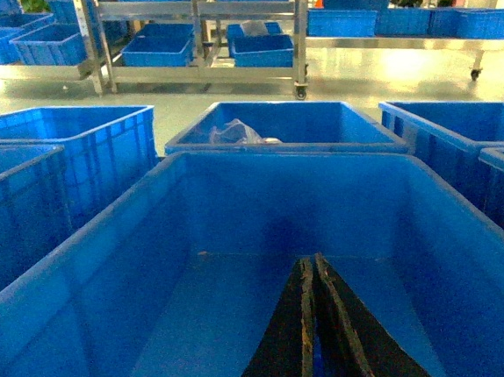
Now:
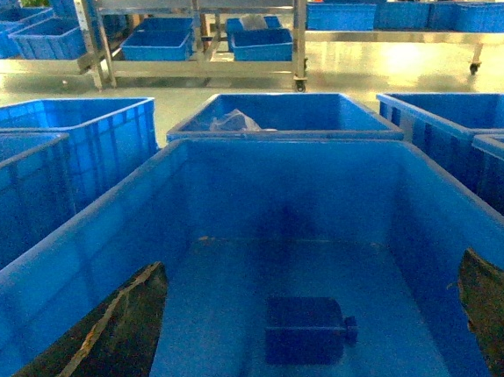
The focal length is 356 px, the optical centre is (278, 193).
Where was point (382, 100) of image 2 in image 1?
[384, 109]
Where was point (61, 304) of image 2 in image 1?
[48, 339]
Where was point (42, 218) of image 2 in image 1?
[36, 234]
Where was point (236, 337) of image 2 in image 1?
[235, 361]
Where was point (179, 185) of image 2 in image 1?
[177, 200]
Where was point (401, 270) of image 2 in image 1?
[406, 289]
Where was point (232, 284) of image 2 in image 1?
[231, 303]
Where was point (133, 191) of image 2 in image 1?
[127, 211]
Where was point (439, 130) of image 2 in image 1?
[444, 142]
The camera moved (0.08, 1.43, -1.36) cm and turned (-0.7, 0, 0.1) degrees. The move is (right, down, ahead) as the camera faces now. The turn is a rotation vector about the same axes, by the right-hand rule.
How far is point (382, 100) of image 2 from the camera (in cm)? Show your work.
Same point in image 1: (384, 109)
Lens distortion: small
Without the rotation = (384, 109) rotated by (0.7, 0, -0.1) degrees = (384, 104)
Shift in y = 104 - 100 = 4 px, too small to triangulate
Depth: about 88.3 cm
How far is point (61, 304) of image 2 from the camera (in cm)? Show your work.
Same point in image 1: (48, 339)
Lens distortion: small
Without the rotation = (48, 339) rotated by (0.7, 0, -0.1) degrees = (49, 334)
Shift in y = 334 - 304 = 30 px
Pixels from centre = 334 - 193 = 141 px
Depth = (focal length * move down - pixels from centre * move ahead) / shift = (356 * 1.43 - 141 * (-1.36)) / 30 = (509.08 - (-191.76)) / 30 = 700.84 / 30 = 23.4 cm
